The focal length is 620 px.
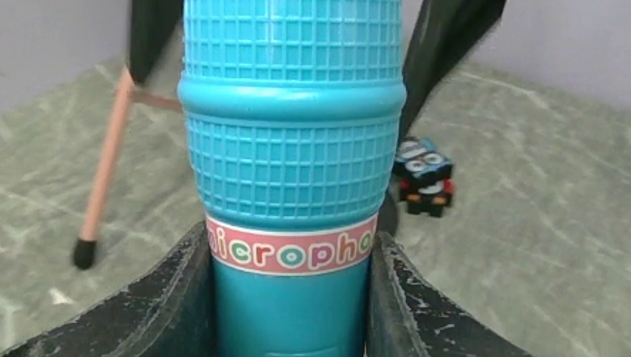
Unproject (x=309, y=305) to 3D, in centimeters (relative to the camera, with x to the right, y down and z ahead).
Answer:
(-0.1, 2.5, 12.0)

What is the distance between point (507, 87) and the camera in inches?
31.71

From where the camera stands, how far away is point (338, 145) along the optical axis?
0.110 m

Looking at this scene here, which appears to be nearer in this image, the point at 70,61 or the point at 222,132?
the point at 222,132

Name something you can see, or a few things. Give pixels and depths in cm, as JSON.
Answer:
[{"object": "teal-blue mic", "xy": [292, 152], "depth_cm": 10.9}]

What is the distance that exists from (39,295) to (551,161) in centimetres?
53.7

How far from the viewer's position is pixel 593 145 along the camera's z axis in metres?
0.709

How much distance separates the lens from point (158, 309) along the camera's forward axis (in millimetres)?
93

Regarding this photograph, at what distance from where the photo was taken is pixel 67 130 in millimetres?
705

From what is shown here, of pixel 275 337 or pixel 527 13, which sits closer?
pixel 275 337

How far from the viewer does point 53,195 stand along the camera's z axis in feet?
2.031

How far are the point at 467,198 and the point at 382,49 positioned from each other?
1.784 ft

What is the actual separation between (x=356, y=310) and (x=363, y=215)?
0.022m

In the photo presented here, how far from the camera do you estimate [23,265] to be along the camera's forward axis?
54.8 centimetres

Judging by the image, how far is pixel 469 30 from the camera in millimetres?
200

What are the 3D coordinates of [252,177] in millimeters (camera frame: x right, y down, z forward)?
(-11, 0, 111)

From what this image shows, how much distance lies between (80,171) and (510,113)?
50.6cm

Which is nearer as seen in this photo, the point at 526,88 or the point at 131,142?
the point at 131,142
